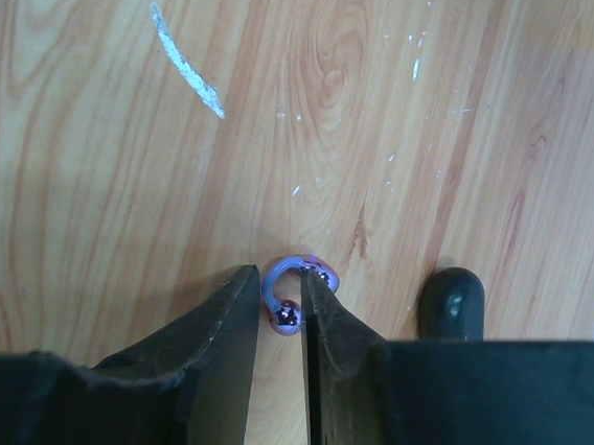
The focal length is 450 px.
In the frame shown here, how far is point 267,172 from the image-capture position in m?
0.15

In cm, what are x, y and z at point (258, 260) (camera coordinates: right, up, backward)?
(-1.3, -1.3, -15.4)

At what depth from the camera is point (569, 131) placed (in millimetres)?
327

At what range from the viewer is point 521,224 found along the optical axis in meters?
0.31

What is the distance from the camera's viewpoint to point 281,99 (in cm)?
14.5

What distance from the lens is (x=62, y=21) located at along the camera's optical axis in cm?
9.9

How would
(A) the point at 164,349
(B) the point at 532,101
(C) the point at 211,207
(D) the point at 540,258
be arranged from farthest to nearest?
(D) the point at 540,258 > (B) the point at 532,101 > (C) the point at 211,207 > (A) the point at 164,349

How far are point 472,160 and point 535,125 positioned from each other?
0.263ft

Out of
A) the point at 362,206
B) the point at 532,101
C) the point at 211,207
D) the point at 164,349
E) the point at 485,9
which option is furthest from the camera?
the point at 532,101

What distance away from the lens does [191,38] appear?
0.395ft

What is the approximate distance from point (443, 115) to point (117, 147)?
0.15m

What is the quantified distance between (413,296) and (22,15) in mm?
197

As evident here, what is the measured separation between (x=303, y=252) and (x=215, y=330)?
79 millimetres

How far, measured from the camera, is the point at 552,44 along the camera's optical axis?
0.28 meters

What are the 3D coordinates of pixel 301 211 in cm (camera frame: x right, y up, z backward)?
(0.2, 0.4, -16.3)

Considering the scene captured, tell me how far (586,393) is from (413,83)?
17.6cm

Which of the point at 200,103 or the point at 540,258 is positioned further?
the point at 540,258

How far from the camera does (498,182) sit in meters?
0.27

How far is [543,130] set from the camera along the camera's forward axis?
295 millimetres

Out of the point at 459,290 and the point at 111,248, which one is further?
the point at 459,290

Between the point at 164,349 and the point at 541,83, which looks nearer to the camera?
the point at 164,349

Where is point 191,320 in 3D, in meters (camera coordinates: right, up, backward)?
(-0.023, -0.021, -0.098)
